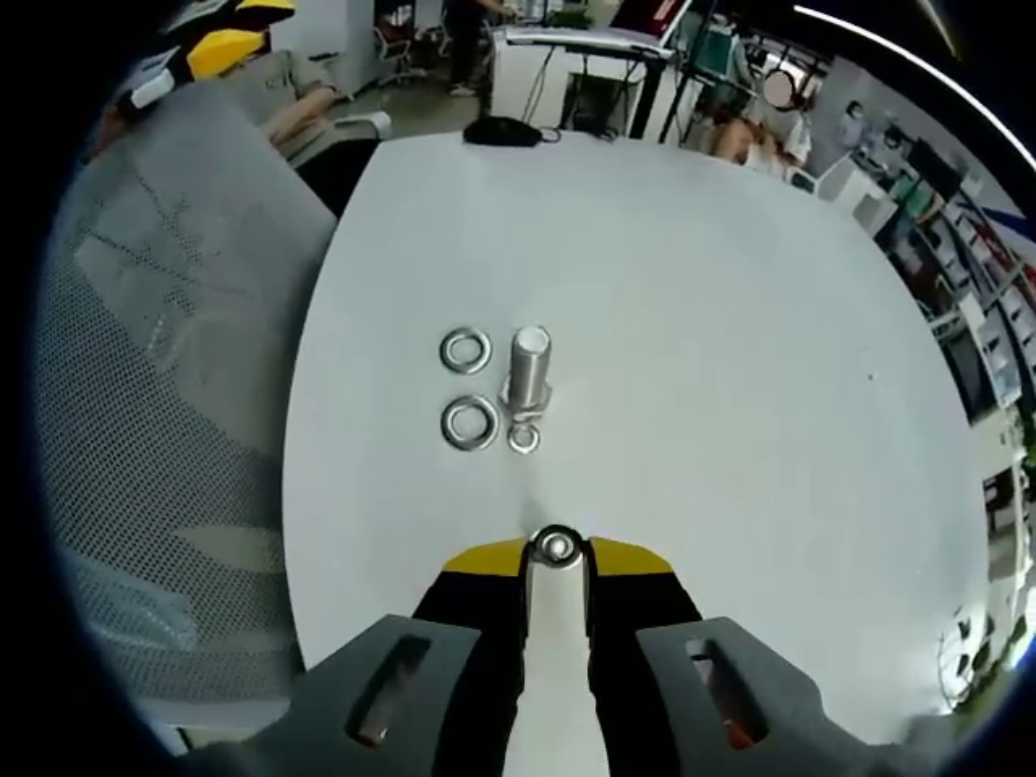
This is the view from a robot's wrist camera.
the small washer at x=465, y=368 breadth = 3.5 cm
